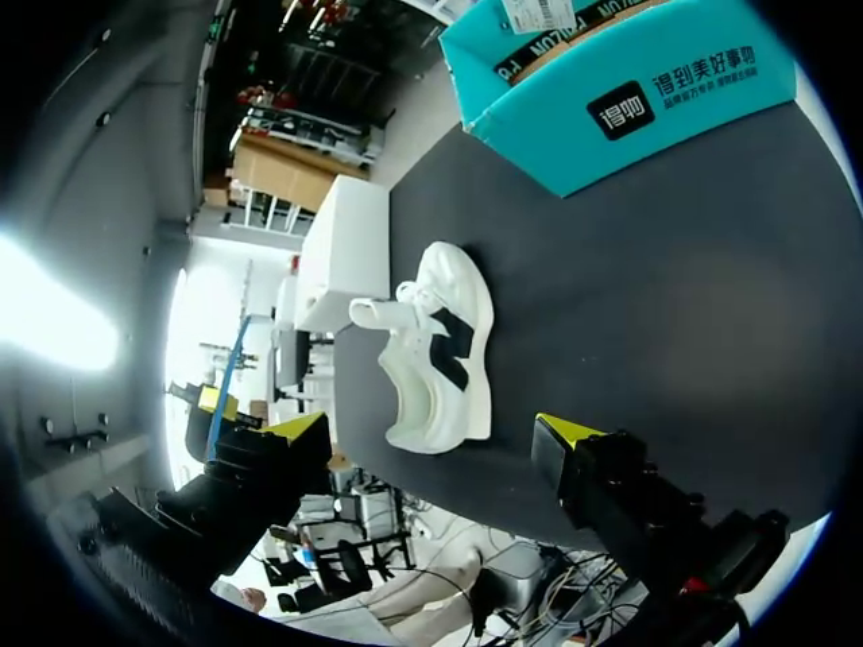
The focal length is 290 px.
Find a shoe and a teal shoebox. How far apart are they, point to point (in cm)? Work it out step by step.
Shoe: at (438, 320), depth ~ 34.9 cm
Teal shoebox: at (580, 93), depth ~ 15.0 cm
Difference in the image plane ~ 21.0 cm
Depth difference = 34.9 - 15.0 = 19.9 cm
Distance = sqrt(difference in the image plane**2 + depth difference**2) = sqrt(21.0**2 + 19.9**2) = 28.9 cm
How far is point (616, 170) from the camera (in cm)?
23.2
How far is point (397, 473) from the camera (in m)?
0.52
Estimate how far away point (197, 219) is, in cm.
361.0
